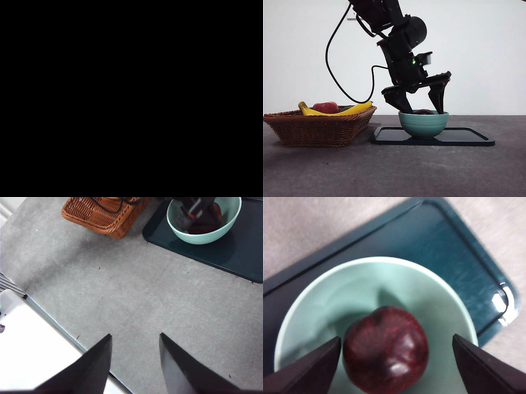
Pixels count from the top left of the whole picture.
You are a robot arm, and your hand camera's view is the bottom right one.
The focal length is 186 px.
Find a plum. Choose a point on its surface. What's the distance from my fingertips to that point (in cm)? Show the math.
Where the fingertips would meet: pixel (399, 340), depth ≈ 12.3 cm
Plum: pixel (385, 348), depth ≈ 11.1 cm
Ahead = object depth - fingertip depth = 11.1 - 12.3 = -1.2 cm
Right of the fingertips ≈ -0.8 cm
Down from the fingertips ≈ 0.2 cm
Total distance = √(ahead² + right² + down²) = √((-1.2)² + (-0.8)² + 0.2²) = 1.5 cm
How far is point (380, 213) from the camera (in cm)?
19.5
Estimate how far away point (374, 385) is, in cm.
11.0
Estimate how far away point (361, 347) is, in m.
0.113
